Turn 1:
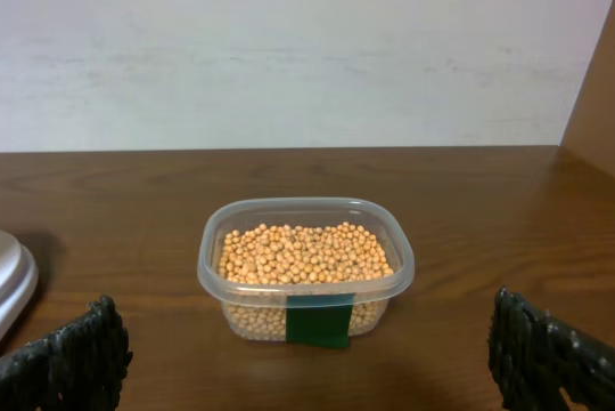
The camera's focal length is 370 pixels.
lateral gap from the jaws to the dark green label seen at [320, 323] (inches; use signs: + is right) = +0.6
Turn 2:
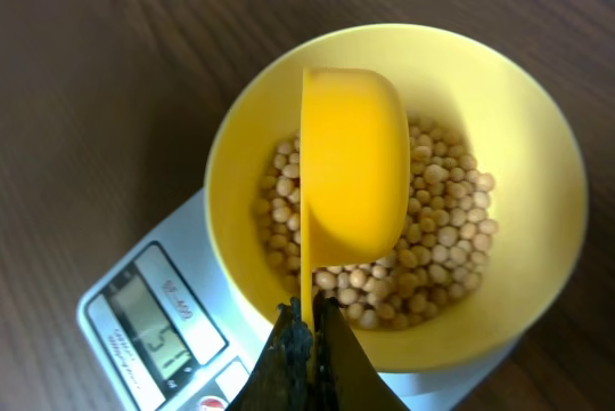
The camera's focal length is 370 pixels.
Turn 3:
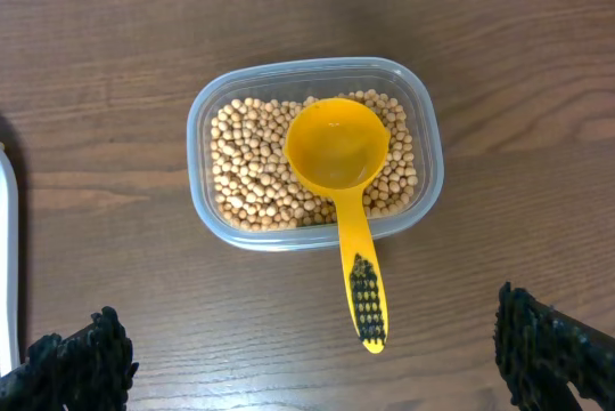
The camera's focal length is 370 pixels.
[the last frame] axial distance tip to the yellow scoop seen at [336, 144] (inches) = 6.9
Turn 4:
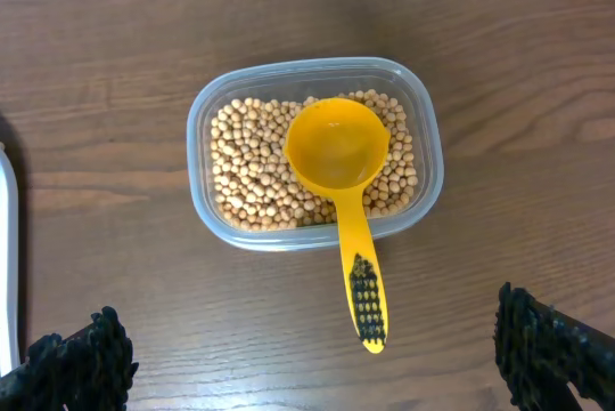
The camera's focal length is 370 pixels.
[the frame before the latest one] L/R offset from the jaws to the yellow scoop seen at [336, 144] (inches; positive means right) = +0.9
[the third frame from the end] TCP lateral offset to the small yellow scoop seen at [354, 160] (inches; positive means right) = +0.5
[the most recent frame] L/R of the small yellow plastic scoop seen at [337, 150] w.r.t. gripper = right
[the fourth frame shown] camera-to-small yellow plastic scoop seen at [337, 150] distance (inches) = 9.9
